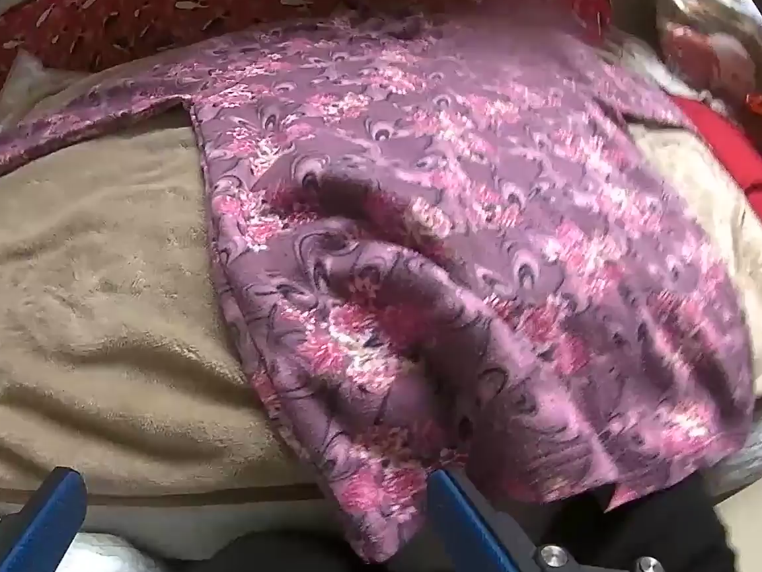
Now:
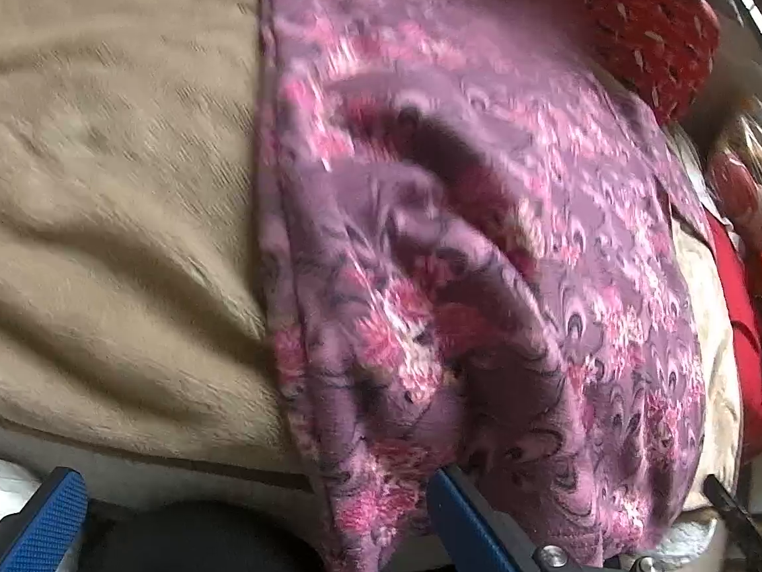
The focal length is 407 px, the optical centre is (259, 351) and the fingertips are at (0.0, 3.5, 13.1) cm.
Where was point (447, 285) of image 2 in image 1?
[376, 294]
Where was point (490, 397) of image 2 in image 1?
[450, 368]
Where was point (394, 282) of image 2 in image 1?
[335, 309]
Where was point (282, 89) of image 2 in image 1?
[213, 206]
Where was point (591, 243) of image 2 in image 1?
[531, 195]
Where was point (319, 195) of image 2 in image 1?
[248, 272]
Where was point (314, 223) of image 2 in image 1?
[248, 292]
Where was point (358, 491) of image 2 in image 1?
[348, 474]
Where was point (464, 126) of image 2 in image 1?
[353, 167]
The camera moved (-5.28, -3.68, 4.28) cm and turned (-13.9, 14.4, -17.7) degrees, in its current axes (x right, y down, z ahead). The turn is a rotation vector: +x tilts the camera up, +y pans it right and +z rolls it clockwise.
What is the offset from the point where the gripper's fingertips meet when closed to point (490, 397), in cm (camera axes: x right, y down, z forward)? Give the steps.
Match in image 1: (450, 368)
Lens distortion: too large to triangulate
Depth ≈ 14.2 cm
Right of the camera ≈ 9.2 cm
Down from the camera ≈ 1.8 cm
Offset = (right, down, depth) - fingertips = (9.2, 1.8, 14.2) - (0.0, 3.5, 13.1) = (9.2, -1.7, 1.1) cm
Between the fingers? no
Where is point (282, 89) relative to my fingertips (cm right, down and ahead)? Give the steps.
Match in image 1: (213, 206)
Lens distortion: significant, but it mostly cancels in the depth
Without the rotation = (213, 206) rotated by (13.9, -14.4, 17.7) degrees = (165, 45)
Disparity in x = 165 - 282 = -117 px
Pixels from centre = 165 - 259 = -94 px
Depth = (focal length · move right - pixels from centre · move ahead) / disparity = (407 · (-5.28) - (-94) · 4.28) / (-117) = (-2148.96 - (-402.32)) / (-117) = -1746.64 / (-117) = 14.9 cm
Right of the camera ≈ 1.0 cm
Down from the camera ≈ -11.3 cm
Offset = (right, down, depth) - fingertips = (1.0, -11.3, 14.9) - (0.0, 3.5, 13.1) = (1.0, -14.8, 1.8) cm
Between the fingers? no
